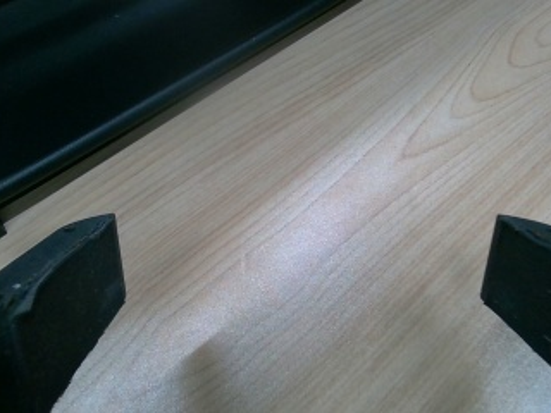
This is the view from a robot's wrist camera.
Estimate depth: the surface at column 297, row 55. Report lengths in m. It's about 0.263 m away.
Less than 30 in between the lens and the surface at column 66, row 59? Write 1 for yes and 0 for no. 1
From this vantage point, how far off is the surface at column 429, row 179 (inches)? About 7.3 in from the camera.
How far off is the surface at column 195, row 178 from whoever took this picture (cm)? The camera is 20.2 cm from the surface at column 195, row 178.
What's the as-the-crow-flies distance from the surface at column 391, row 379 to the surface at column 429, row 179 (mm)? ~97 mm
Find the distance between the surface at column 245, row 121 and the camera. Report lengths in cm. It's about 22.6 cm away.
